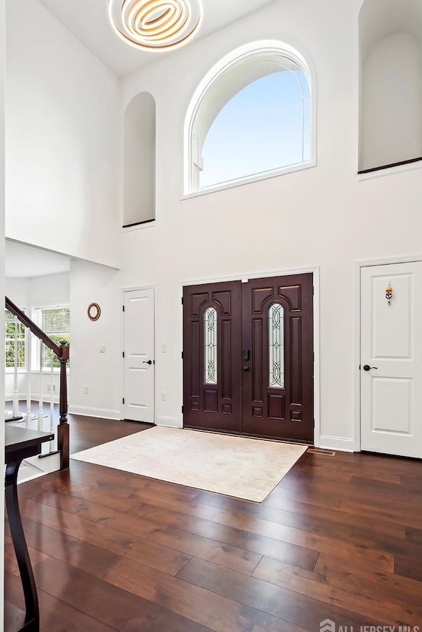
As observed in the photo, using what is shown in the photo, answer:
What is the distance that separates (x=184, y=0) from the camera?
3.77 meters

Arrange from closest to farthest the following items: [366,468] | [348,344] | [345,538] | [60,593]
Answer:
1. [60,593]
2. [345,538]
3. [366,468]
4. [348,344]

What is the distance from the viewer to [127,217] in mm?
6297

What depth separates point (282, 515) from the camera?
2607 millimetres

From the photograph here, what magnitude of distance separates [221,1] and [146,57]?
1.47 meters

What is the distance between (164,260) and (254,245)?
150 cm

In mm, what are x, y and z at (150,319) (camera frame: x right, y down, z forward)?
(-940, 49, 5788)

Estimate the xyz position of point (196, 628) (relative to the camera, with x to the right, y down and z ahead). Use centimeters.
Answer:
(-6, 134, 158)

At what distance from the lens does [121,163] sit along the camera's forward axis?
6291 mm

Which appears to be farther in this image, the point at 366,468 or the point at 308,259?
the point at 308,259

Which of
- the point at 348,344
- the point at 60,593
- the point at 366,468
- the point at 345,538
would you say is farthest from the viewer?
the point at 348,344

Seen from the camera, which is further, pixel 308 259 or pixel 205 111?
pixel 205 111

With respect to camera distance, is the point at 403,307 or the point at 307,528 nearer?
the point at 307,528

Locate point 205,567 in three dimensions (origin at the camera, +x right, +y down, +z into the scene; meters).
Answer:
(-0.03, 1.37, 2.01)

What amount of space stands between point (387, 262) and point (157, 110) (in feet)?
14.0

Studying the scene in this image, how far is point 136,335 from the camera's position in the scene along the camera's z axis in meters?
5.94

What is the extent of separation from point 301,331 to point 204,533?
281 cm

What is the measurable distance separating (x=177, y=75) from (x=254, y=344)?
432 centimetres

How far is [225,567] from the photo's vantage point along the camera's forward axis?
201 cm

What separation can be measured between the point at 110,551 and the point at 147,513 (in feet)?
1.65

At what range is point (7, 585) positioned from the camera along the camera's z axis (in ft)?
6.04

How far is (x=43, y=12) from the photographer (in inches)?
196

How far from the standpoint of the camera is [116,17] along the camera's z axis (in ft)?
12.9
